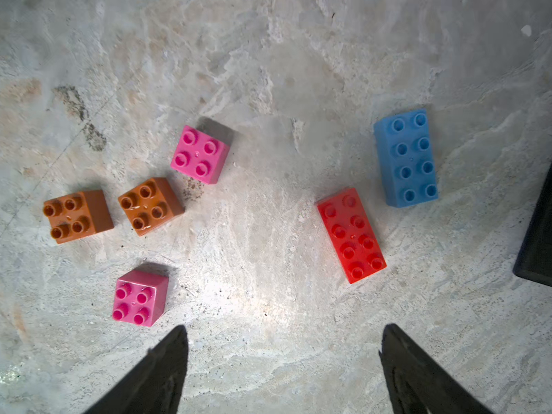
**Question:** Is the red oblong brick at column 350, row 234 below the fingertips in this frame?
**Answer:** No

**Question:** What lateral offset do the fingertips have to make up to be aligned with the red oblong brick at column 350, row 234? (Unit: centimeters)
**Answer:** Right by 5.1 cm

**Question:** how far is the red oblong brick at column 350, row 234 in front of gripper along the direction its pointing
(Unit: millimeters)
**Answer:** Around 86 mm

